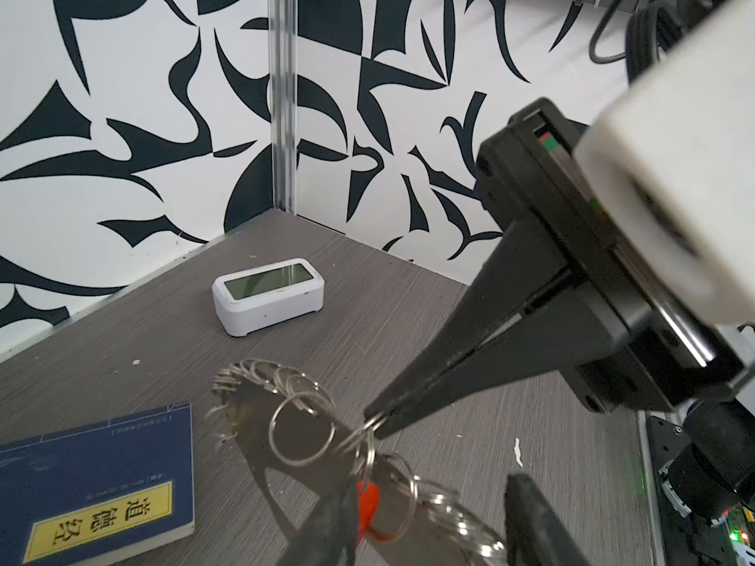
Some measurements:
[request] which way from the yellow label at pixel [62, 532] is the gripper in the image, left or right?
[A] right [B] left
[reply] A
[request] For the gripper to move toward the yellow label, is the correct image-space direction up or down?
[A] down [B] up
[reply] A
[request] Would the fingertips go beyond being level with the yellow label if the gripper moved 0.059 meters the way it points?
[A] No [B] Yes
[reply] A
